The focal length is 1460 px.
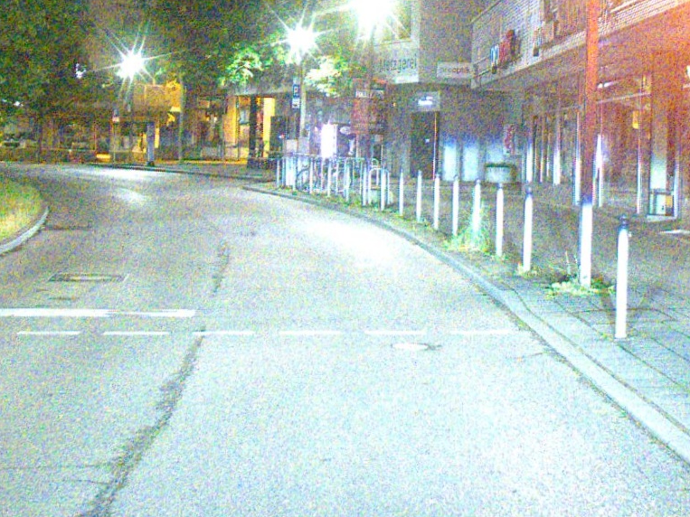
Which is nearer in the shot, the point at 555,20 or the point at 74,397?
the point at 74,397

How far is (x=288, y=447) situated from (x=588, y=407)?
210cm

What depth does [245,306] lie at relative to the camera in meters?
13.7

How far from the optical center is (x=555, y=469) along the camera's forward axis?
7.06 m

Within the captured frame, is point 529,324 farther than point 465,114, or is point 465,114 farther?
point 465,114

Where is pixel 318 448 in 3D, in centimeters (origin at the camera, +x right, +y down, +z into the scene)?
(-13, 92, 754)

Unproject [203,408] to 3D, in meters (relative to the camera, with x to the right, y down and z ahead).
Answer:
(-0.83, 0.83, 8.67)

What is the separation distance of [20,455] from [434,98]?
147ft

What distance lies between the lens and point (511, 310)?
1343 centimetres

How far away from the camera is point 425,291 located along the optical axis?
1503cm

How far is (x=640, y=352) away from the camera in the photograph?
10.7m

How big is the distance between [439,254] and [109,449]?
1239 cm

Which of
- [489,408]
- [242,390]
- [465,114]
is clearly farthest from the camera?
[465,114]

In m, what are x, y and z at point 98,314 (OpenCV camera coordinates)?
(-2.19, 0.47, 13.10)

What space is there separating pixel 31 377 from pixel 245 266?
844 centimetres

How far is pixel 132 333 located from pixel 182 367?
1.76 m

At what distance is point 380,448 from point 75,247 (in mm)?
14496

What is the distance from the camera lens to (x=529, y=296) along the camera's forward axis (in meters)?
13.9

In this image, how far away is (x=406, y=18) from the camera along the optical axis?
5451 cm

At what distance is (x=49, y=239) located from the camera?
2273cm

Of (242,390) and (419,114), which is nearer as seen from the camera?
(242,390)

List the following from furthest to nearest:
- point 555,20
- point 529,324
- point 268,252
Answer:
point 555,20 → point 268,252 → point 529,324

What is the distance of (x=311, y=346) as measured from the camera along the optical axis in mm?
11170
